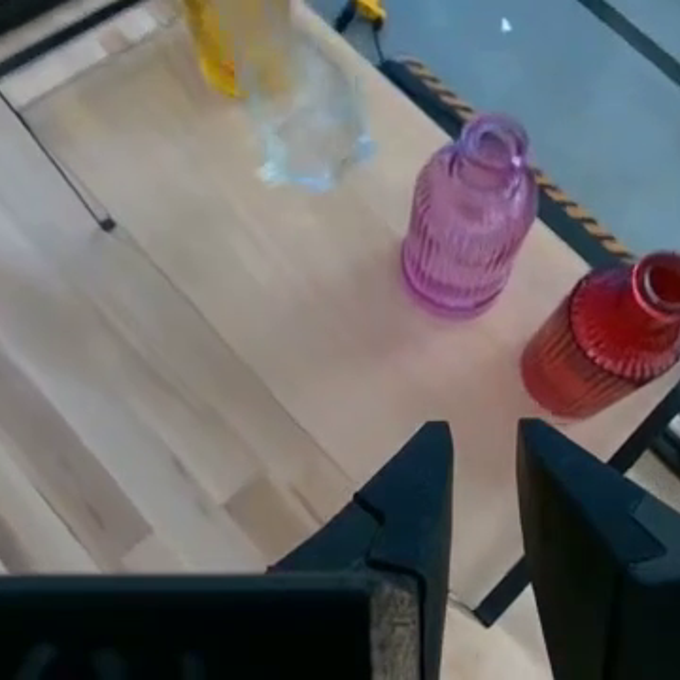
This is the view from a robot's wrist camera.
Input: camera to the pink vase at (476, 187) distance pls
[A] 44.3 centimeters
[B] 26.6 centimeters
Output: [B] 26.6 centimeters
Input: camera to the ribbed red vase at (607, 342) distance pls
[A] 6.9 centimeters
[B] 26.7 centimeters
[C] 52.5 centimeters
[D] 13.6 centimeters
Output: [B] 26.7 centimeters
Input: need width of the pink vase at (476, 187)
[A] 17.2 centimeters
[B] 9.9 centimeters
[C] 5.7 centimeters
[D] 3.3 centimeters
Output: [C] 5.7 centimeters
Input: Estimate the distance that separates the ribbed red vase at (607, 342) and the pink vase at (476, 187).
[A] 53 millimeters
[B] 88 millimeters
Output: [B] 88 millimeters
